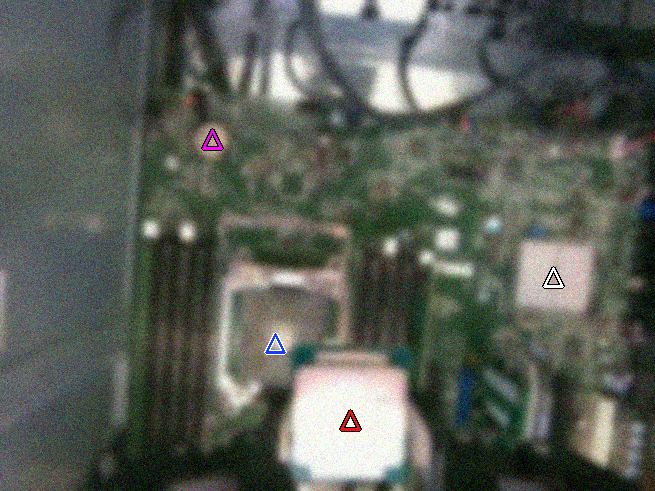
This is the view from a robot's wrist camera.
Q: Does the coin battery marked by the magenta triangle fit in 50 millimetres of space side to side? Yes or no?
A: Yes.
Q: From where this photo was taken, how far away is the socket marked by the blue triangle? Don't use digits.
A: Two hundred forty-seven millimetres.
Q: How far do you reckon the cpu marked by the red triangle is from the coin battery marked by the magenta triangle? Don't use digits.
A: One hundred seventy-two millimetres.
